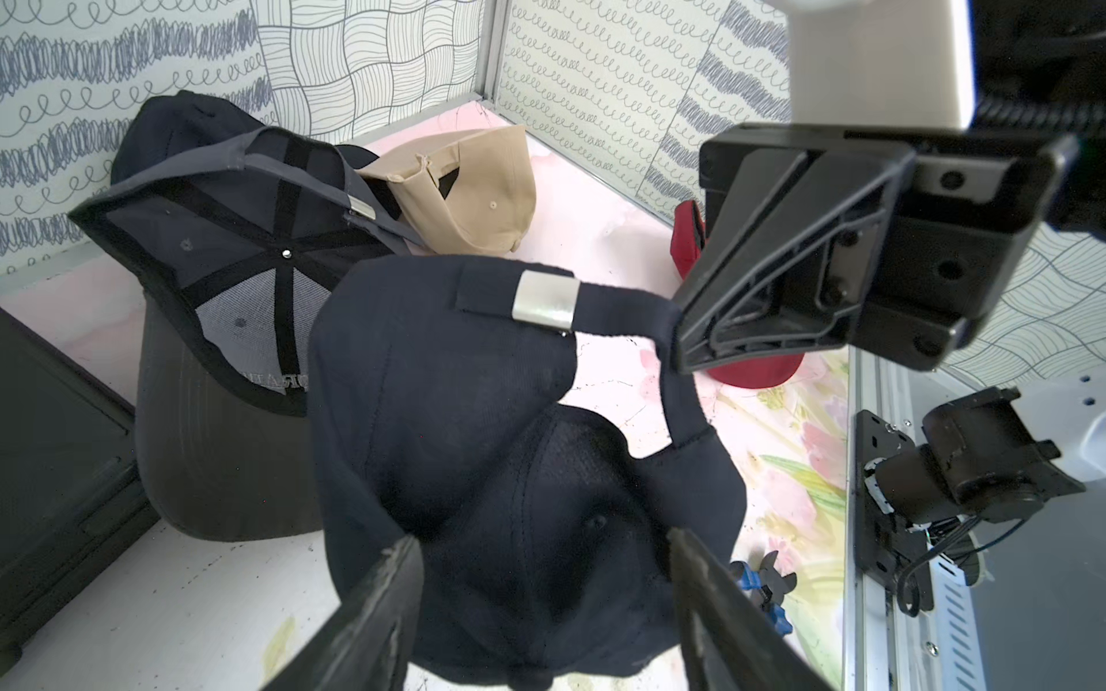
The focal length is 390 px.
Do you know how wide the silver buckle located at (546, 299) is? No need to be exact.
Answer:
2 centimetres
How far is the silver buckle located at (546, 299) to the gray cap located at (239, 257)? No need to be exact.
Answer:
34 centimetres
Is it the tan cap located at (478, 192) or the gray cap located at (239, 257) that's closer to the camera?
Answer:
the gray cap
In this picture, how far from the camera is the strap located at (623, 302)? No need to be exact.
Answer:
12 centimetres
